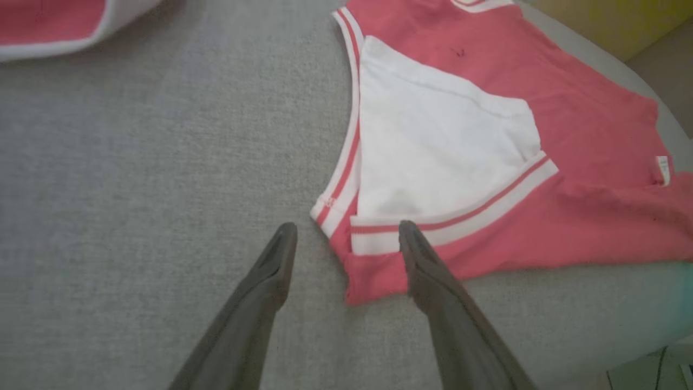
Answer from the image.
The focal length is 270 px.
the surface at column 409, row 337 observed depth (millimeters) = 140
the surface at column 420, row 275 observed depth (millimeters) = 80
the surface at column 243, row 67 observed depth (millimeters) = 141
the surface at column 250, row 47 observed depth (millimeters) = 147
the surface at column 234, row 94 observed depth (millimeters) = 135
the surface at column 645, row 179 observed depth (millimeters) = 241
